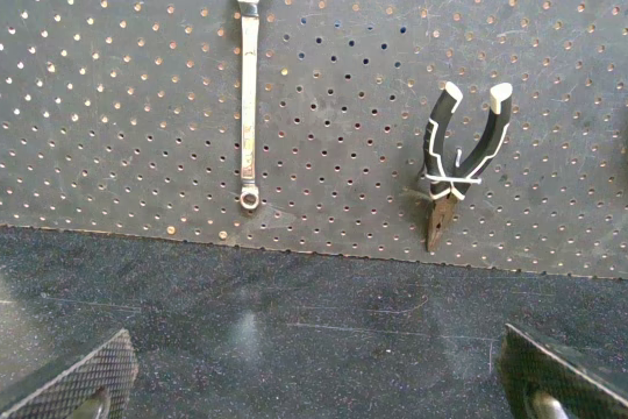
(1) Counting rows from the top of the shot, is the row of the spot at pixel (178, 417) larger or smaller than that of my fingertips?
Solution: larger
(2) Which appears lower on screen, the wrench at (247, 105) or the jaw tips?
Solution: the jaw tips
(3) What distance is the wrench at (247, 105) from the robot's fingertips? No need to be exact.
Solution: approximately 10in
